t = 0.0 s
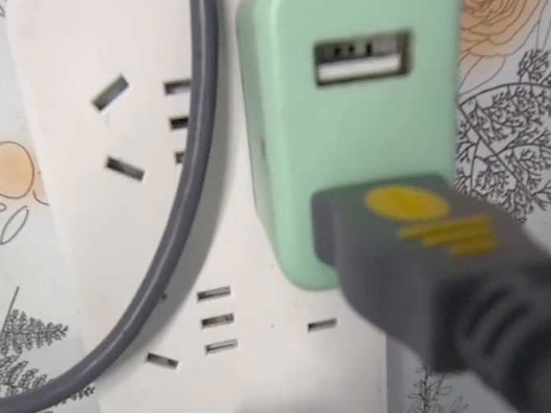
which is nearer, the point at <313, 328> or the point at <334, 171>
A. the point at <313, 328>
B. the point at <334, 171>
B.

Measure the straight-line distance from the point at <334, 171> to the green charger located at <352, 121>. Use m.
0.006 m

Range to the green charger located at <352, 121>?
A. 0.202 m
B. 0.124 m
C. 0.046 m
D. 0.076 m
D.

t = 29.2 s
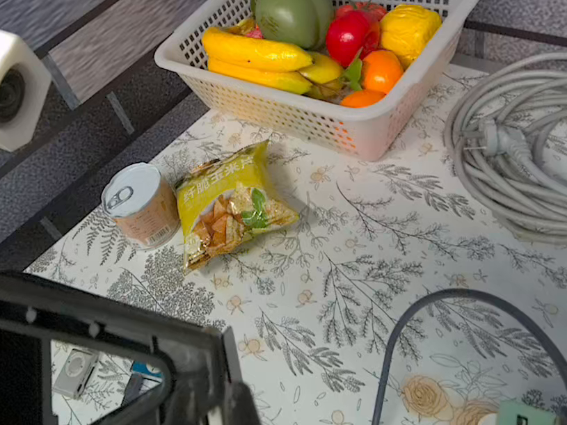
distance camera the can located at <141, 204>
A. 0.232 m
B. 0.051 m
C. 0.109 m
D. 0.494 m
D.

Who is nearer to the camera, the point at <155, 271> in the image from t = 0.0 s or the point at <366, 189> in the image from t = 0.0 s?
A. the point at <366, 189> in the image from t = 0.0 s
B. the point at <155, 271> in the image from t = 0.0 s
A.

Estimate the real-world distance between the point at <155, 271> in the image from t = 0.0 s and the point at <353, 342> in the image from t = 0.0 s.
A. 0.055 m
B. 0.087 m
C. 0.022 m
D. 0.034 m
A.

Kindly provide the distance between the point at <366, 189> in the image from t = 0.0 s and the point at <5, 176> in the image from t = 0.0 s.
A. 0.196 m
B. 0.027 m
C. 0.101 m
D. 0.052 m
C.

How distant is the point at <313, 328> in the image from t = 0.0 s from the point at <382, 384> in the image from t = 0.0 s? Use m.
0.027 m

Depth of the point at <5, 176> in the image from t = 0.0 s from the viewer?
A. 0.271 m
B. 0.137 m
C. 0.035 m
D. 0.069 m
B.

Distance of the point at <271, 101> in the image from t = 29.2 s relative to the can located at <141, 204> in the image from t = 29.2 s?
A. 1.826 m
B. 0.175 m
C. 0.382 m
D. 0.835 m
B.

